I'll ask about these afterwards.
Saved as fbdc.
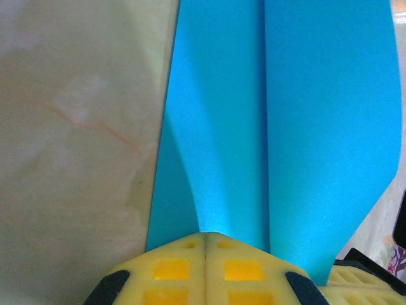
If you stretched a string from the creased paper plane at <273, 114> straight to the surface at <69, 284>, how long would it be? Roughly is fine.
Around 81 millimetres.
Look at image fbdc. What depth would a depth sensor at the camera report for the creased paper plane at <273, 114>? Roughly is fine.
91 millimetres.
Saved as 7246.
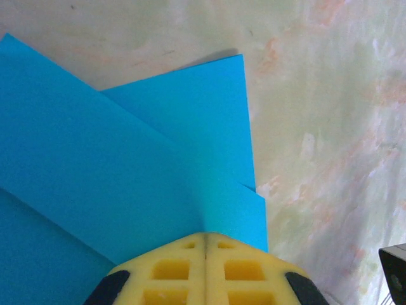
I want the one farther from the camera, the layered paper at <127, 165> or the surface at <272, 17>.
The surface at <272, 17>, by depth.
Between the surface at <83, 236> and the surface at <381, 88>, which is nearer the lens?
The surface at <83, 236> is nearer.
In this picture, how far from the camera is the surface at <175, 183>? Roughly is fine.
I'd say 77 millimetres.
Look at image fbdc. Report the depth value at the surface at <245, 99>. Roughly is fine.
Roughly 86 millimetres from the viewpoint.
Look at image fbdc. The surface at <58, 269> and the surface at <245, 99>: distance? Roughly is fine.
They're about 73 millimetres apart.
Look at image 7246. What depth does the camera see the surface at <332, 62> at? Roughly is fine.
The camera is 127 millimetres from the surface at <332, 62>.
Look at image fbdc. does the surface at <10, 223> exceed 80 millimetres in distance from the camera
nope
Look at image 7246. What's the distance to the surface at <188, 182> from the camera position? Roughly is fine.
The depth is 80 millimetres.
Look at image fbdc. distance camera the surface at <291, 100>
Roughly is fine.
About 87 millimetres from the camera.
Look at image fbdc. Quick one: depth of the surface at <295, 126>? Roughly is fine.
Its depth is about 89 millimetres.
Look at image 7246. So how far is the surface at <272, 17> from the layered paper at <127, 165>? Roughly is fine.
roughly 74 millimetres
